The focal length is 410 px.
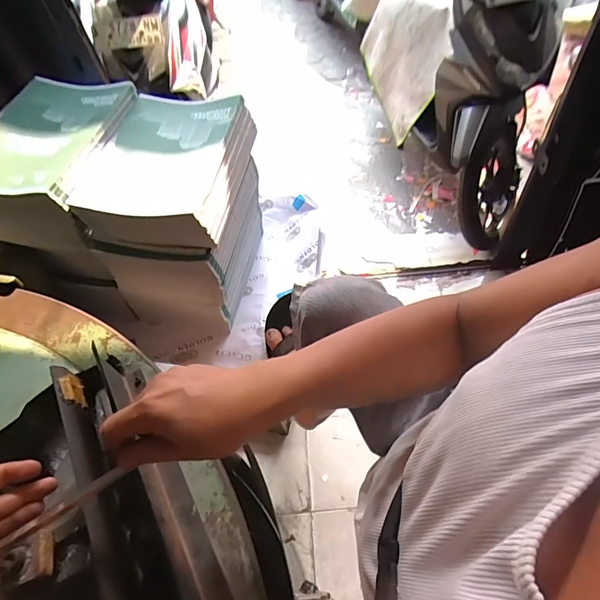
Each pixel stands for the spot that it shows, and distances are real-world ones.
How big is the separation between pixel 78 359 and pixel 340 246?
126.8 cm

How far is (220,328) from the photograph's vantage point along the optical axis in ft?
2.868

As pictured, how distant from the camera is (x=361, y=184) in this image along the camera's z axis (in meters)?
1.933

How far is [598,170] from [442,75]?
0.570 m

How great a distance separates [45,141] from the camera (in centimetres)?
71.2

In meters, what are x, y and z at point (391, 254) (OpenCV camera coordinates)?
(0.370, -0.180, 1.649)

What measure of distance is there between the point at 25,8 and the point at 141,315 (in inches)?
25.10

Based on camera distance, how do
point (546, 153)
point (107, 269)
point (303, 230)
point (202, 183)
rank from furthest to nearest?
point (546, 153) > point (303, 230) > point (107, 269) > point (202, 183)

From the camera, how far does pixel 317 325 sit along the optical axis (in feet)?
1.698

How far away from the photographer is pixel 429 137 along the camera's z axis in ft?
5.207

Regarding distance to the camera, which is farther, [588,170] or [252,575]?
[588,170]

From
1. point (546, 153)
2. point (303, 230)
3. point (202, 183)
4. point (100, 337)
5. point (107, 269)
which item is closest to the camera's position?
point (100, 337)

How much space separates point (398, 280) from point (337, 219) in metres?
0.402

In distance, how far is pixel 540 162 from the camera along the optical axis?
1151 millimetres

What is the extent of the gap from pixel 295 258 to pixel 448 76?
0.887 meters

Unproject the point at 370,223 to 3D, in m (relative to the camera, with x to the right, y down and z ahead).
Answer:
(0.307, -0.329, 1.781)

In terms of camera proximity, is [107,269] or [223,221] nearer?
[223,221]

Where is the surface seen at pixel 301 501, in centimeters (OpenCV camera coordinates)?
(0.7, 61.0, 121.6)

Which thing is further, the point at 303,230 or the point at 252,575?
the point at 303,230

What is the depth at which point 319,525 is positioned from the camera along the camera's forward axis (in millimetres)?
1186

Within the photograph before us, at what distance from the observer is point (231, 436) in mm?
334

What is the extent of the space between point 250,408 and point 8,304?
0.493m

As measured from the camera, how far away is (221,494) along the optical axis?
457 mm
